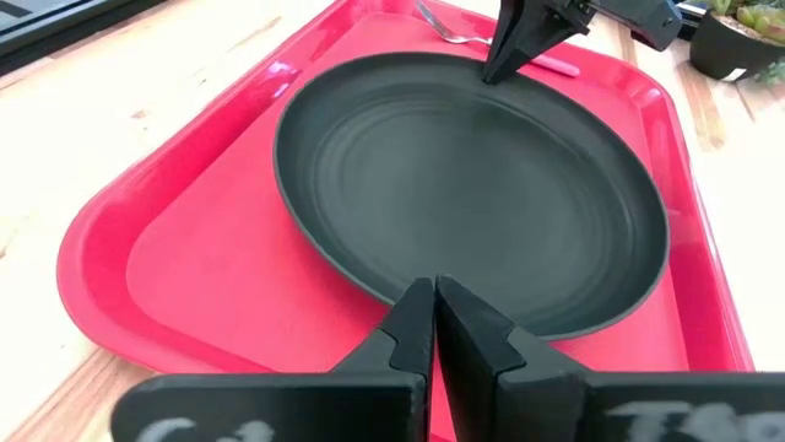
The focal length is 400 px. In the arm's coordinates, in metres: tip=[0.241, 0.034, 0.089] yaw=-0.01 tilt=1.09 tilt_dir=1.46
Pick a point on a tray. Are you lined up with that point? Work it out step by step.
Tray: at (202, 290)
Spot straight below the gripper: (376, 409)
Offset right in the image: about -0.092 m
Offset up in the image: about 0.052 m
Image right, in the arm's axes = (cos(yaw), sin(yaw)) = (cos(-0.01), sin(-0.01)) = (1.000, -0.010)
Image up, in the arm's axes = (-sin(yaw), cos(yaw)) = (0.010, 1.000)
Move = offset right * image right + offset up * image up = -0.092 * (1.000, -0.010) + 0.052 * (0.010, 1.000) = (-0.091, 0.053) m
Target = tip + move = (0.241, 0.034) + (-0.091, 0.053) = (0.150, 0.087) m
Length of the move = sqrt((-0.091)^2 + 0.053^2) = 0.105 m
Lined up (within 0.02 m)? 0.105 >= 0.02, so no
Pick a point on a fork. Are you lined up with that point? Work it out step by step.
Fork: at (562, 68)
Spot straight below the gripper: (376, 409)
Offset right in the image: about 0.186 m
Offset up in the image: about 0.350 m
Image right, in the arm's axes = (cos(yaw), sin(yaw)) = (cos(-0.01), sin(-0.01)) = (1.000, -0.010)
Image up, in the arm's axes = (-sin(yaw), cos(yaw)) = (0.010, 1.000)
Move = offset right * image right + offset up * image up = 0.186 * (1.000, -0.010) + 0.350 * (0.010, 1.000) = (0.190, 0.348) m
Target = tip + move = (0.241, 0.034) + (0.190, 0.348) = (0.431, 0.382) m
Length of the move = sqrt(0.190^2 + 0.348^2) = 0.396 m
Lined up (within 0.02 m)? 0.396 >= 0.02, so no
